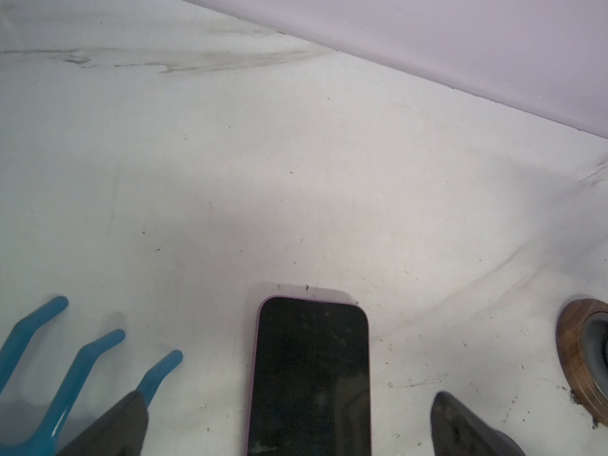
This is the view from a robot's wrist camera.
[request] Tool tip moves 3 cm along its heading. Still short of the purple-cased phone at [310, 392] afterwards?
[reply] Yes
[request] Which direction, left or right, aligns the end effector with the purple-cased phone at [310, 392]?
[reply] Right
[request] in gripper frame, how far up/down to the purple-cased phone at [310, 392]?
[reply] Down 5.4 cm
